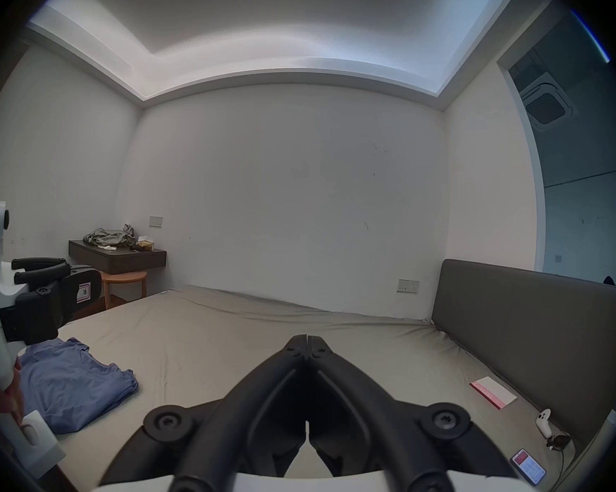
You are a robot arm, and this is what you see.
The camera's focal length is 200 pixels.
For the log: distance between pixel x=228, y=200 and pixel x=277, y=137 in metres? Leave out the unit. 0.6
quick q: pixel x=277, y=137 under 3.3 m from the cam? Yes
How long would a straight line from pixel x=440, y=307 to pixel x=187, y=361 be in metres? Leave out the unit. 1.6
